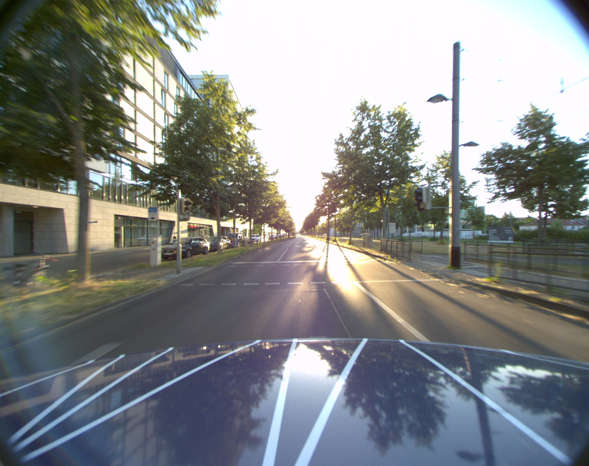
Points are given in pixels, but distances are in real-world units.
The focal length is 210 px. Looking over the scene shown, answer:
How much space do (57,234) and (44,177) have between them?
16225mm

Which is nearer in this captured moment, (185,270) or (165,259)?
(185,270)

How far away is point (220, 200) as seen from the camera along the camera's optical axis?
17.8 metres

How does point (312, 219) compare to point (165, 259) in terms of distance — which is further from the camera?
point (312, 219)

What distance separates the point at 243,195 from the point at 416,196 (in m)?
17.3

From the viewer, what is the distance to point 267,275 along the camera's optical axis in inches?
337

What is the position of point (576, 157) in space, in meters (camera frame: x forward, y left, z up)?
(12.49, -16.97, 4.68)

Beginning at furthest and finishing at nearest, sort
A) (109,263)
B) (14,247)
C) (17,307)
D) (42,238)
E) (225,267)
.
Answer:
(42,238) → (14,247) → (109,263) → (225,267) → (17,307)

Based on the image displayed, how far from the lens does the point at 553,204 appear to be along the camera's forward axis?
2440 centimetres

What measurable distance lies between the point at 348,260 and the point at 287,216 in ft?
135

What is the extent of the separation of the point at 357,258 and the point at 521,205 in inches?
999

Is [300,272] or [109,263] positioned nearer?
[300,272]

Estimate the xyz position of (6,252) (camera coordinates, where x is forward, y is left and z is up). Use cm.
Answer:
(1390, 1940, -114)

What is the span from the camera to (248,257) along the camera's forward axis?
15783 millimetres

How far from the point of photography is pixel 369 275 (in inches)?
322

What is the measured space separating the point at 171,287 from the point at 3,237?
1825 centimetres

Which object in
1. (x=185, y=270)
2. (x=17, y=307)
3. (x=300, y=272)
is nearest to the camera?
(x=17, y=307)

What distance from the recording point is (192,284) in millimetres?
7237

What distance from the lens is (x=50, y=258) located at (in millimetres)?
14617

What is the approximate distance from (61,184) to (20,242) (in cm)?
1799

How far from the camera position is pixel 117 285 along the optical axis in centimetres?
696

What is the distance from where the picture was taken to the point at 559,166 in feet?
42.2

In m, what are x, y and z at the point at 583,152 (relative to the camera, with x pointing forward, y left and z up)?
(12.56, -17.49, 5.04)
